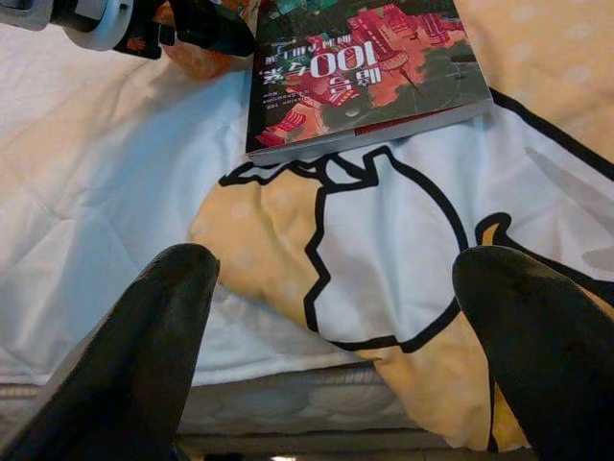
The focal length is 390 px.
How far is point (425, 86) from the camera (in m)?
0.224
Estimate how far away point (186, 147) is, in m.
0.272
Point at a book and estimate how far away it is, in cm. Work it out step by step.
Location: (350, 74)
Opposite edges: (251, 82), (484, 82)
Span in the image = 484 - 251 = 233 px
True span ≈ 15.0 cm
Distance from the camera = focal length * true span / span in the image = 390 * 15.0 / 233 = 25.1 cm
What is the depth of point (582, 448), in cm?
6.3
